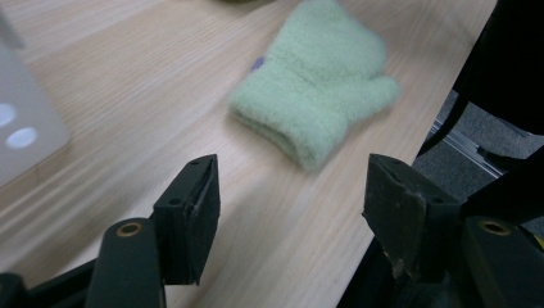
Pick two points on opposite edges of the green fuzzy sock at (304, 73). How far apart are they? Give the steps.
True span ≈ 7.0 cm
Endpoints: (269, 47), (365, 119)
Span in the image = √((365 − 269)² + (119 − 47)²) = 120 px
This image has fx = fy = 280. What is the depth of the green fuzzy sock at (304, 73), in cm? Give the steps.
Distance from the camera = focal length × true span / span in the image = 280 × 7.0 / 120 = 16.3 cm
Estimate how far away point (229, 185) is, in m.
0.137
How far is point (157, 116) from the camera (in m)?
0.144
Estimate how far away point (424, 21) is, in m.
0.244
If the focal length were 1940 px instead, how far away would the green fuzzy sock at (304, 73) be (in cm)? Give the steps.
Distance from the camera = focal length × true span / span in the image = 1940 × 7.0 / 120 = 113.2 cm
